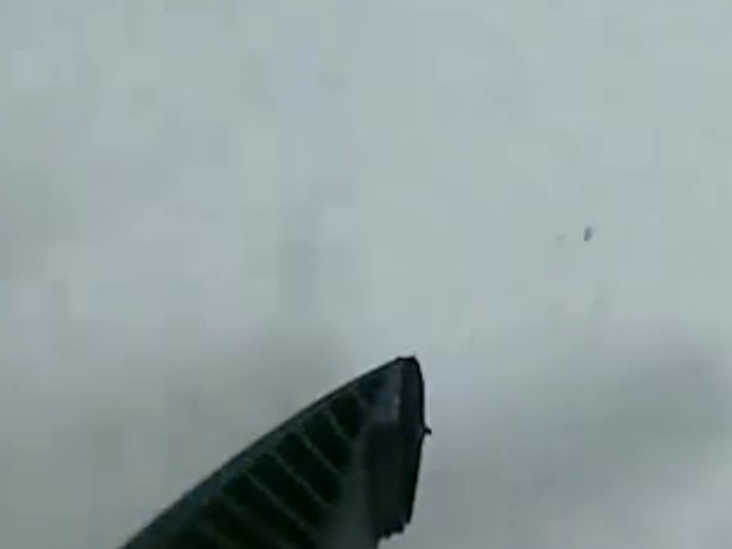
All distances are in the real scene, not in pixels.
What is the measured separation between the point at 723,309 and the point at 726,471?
0.084 ft

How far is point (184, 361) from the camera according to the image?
16.5 cm

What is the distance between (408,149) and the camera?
0.559 ft

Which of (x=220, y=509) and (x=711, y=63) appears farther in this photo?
(x=711, y=63)

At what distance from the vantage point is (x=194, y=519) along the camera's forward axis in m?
0.105

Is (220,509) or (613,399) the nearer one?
(220,509)

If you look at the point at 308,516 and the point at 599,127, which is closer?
the point at 308,516

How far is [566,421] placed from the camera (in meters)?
0.164

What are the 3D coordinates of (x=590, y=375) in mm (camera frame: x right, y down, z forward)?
(35, 16, 165)

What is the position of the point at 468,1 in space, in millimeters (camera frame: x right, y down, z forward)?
(17, -44, 175)

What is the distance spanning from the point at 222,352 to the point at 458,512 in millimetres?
43

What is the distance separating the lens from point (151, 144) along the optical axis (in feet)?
0.555

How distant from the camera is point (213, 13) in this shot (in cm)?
17.3

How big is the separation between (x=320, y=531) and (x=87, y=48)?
0.096 metres

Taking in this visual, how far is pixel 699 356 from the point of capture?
16.6 centimetres

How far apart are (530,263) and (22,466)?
8.1 centimetres

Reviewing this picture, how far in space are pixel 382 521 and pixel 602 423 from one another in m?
0.050

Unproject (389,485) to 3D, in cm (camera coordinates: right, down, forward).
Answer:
(0.3, 2.5, 12.7)

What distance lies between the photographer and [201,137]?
0.170 meters

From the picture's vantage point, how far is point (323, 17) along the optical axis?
173 millimetres

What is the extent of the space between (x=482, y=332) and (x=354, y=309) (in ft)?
0.066
